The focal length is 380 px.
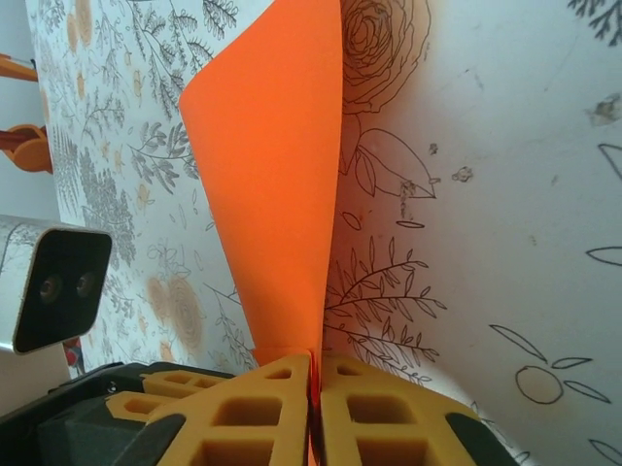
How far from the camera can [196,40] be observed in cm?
15.5

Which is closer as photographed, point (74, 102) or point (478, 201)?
point (478, 201)

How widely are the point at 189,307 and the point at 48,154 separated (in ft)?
1.48

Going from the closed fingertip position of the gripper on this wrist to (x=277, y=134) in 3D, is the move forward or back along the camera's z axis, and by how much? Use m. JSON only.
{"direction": "forward", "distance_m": 0.027}

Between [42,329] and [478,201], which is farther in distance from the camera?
[42,329]

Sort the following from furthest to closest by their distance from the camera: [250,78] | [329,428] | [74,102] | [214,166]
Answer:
1. [74,102]
2. [214,166]
3. [250,78]
4. [329,428]

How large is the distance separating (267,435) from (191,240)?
144 millimetres

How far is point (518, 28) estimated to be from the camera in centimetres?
6.9

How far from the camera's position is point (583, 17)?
6.2cm

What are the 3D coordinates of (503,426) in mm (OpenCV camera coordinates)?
(42, 43, 84)

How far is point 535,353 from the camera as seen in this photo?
76 mm

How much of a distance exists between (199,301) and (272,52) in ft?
0.42

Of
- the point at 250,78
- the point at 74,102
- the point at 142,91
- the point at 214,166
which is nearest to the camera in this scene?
the point at 250,78

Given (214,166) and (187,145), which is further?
(187,145)

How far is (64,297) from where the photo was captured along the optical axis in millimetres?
140

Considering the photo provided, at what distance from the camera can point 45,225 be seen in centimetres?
12.9

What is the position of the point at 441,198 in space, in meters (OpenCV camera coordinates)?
(0.029, -0.008, 0.086)

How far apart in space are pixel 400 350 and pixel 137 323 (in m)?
0.25

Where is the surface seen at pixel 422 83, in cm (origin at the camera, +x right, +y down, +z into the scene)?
(2.5, -3.3, 8.5)

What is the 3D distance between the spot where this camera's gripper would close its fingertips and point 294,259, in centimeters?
4.1

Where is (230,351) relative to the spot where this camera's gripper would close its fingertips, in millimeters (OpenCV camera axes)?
(-39, 22, 85)

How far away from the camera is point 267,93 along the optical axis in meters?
0.12

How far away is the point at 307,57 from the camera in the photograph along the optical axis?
10.5cm

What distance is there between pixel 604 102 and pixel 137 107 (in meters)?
0.22

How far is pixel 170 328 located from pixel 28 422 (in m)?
0.12

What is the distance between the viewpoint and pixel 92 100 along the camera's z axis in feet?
0.93

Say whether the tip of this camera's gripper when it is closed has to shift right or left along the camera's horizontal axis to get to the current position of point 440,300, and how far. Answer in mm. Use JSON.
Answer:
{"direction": "right", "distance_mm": 30}
